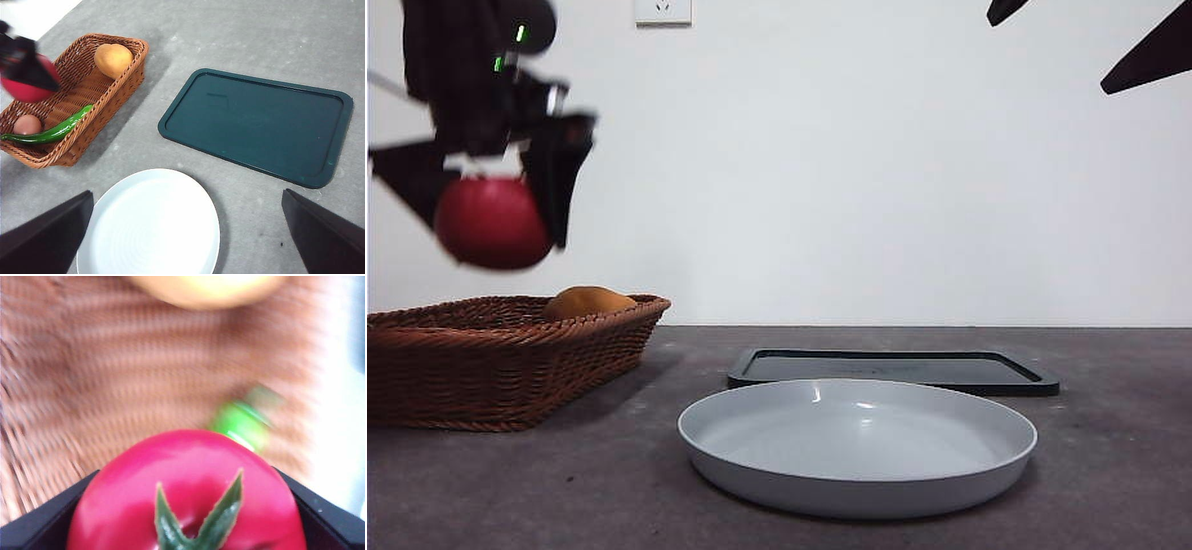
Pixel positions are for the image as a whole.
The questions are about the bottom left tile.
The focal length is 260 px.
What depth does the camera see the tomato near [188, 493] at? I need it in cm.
Roughly 7.1 centimetres.
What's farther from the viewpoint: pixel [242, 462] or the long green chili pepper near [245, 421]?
the long green chili pepper near [245, 421]
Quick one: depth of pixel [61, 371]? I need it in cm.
It's 18.4 centimetres away.
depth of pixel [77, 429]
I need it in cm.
Estimated at 19.3 centimetres.
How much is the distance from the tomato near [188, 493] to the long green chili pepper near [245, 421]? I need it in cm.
11.6 centimetres or so.
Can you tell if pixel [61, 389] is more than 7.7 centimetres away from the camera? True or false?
True
